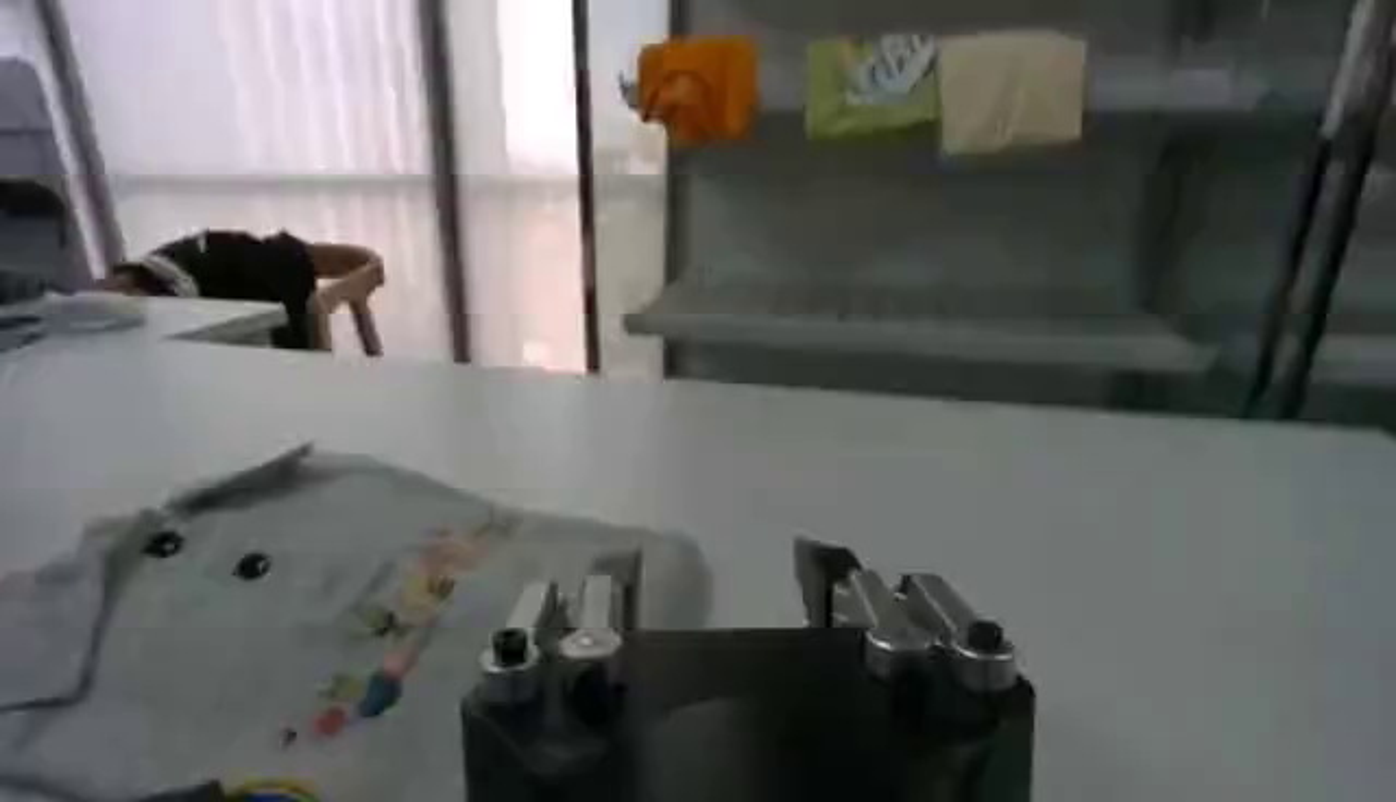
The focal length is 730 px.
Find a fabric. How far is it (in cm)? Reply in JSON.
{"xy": [1015, 70], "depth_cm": 98.8}
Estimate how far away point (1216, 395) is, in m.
1.06
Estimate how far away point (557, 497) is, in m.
0.44
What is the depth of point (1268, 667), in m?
0.29
